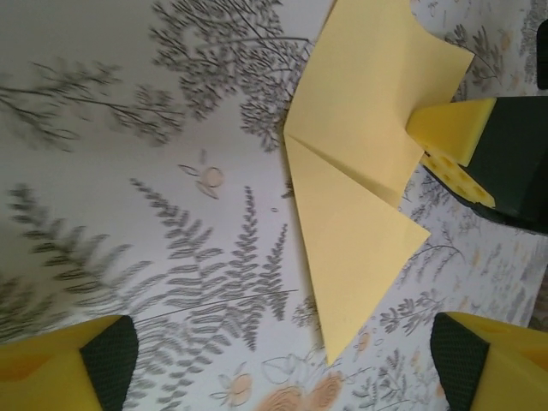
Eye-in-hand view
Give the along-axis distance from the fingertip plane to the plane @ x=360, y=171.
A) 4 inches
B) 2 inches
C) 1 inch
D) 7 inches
A
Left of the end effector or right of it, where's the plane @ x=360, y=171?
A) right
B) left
A
